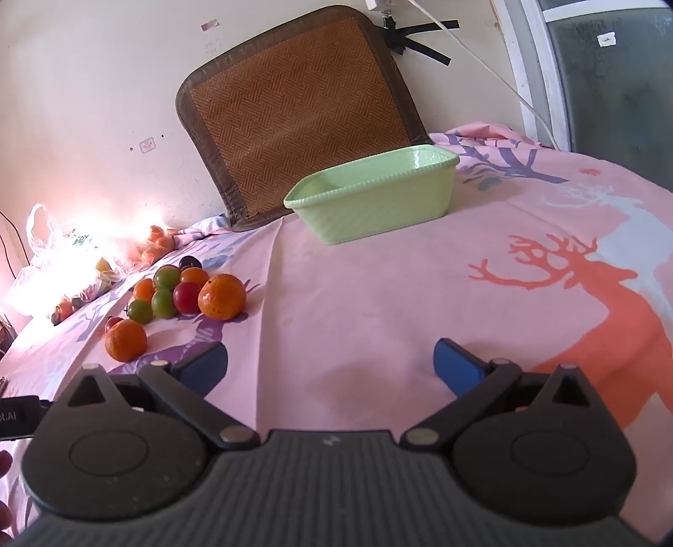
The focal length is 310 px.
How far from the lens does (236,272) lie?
318 millimetres

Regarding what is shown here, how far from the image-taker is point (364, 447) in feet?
0.174

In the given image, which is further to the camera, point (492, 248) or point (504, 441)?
point (492, 248)

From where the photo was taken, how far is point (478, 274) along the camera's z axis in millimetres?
188

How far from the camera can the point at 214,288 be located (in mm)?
229

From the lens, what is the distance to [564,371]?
0.071 meters

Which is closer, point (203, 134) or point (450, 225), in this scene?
point (450, 225)

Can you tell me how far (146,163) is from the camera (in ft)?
1.696

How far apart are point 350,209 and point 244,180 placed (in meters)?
0.333

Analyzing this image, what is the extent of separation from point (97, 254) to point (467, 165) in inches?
26.33

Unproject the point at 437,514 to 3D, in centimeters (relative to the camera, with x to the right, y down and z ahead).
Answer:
(1.7, 3.8, 3.5)

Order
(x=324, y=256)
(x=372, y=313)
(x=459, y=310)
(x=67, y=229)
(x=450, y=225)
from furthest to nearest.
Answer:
(x=67, y=229), (x=324, y=256), (x=450, y=225), (x=372, y=313), (x=459, y=310)

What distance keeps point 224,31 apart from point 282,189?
0.327 m

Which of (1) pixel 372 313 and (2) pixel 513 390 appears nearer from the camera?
(2) pixel 513 390

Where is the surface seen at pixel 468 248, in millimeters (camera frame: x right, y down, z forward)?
(104, -16, 217)

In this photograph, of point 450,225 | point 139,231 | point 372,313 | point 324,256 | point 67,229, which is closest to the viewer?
point 372,313

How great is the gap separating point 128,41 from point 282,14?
1.018 ft

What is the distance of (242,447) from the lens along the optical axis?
0.176 feet

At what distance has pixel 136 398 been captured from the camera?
0.238ft

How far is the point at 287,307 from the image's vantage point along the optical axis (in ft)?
0.738

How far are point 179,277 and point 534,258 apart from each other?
1.018ft

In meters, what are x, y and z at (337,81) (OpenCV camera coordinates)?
(0.015, -0.319, 0.463)

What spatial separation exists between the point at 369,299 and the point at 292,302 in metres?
0.060
